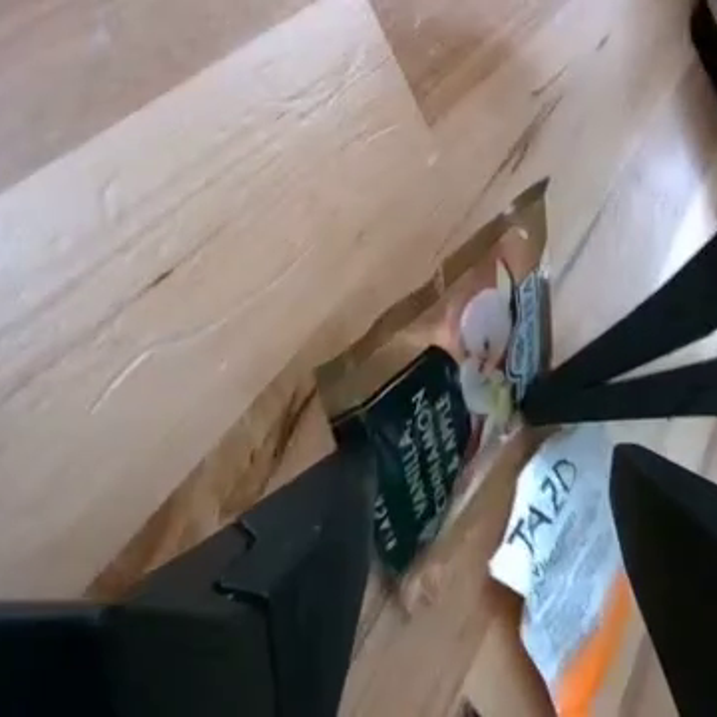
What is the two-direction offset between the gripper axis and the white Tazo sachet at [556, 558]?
right by 0.7 inches, down by 1.9 inches
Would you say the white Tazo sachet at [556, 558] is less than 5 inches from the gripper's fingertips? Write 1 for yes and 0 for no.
1
